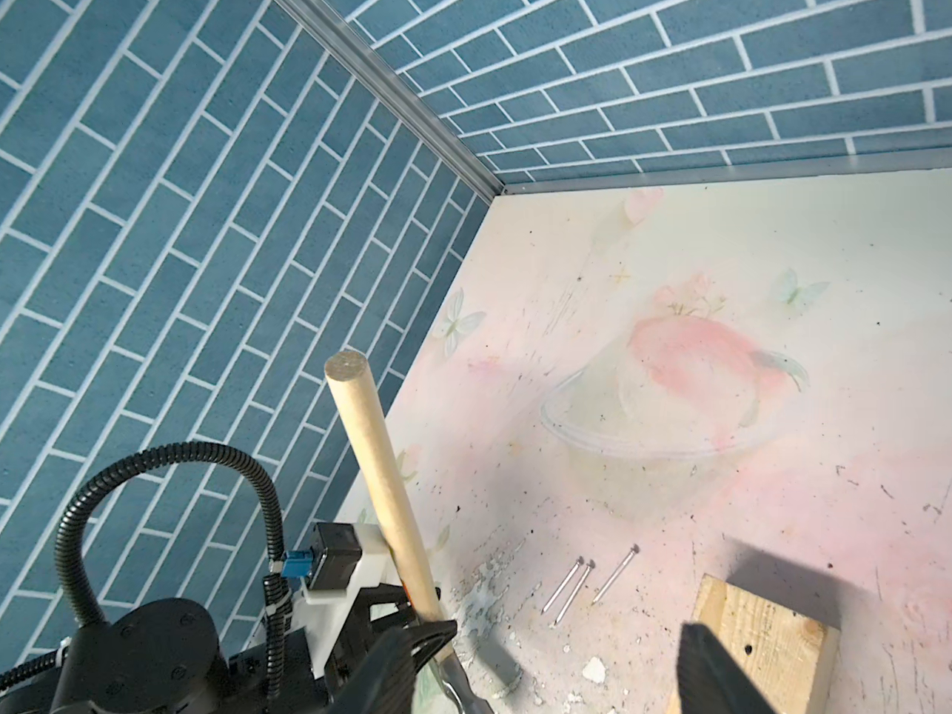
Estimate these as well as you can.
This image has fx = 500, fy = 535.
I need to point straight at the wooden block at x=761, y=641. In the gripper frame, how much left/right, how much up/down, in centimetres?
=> 14.2 to the right; 19.9 down
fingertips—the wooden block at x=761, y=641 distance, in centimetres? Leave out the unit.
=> 28.6
